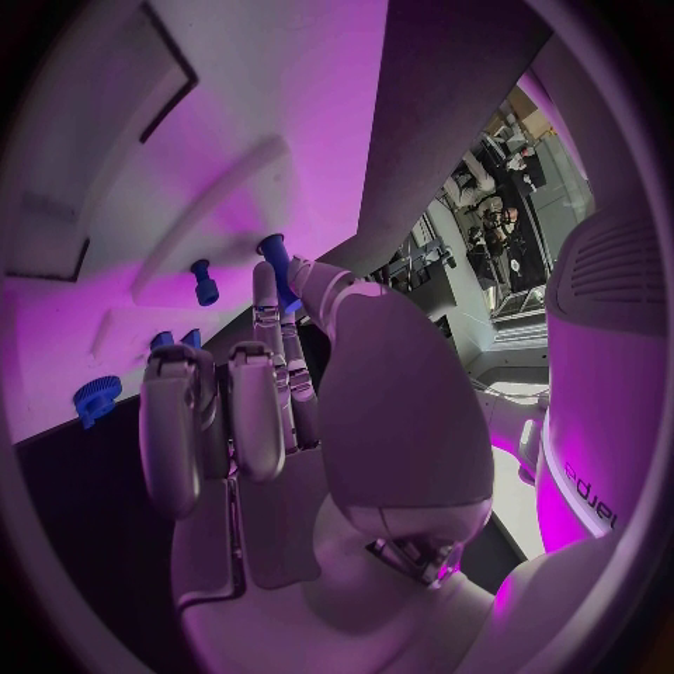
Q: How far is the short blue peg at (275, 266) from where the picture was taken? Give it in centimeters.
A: The depth is 12.0 centimeters.
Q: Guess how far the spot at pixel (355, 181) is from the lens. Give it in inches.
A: 4.9 inches, roughly.
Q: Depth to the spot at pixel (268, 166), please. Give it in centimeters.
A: Depth: 7.1 centimeters.
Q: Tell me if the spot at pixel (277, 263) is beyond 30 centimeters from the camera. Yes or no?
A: no
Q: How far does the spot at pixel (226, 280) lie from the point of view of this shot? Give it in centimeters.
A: 13.1 centimeters.
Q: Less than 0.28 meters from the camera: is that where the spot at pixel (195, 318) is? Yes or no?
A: yes
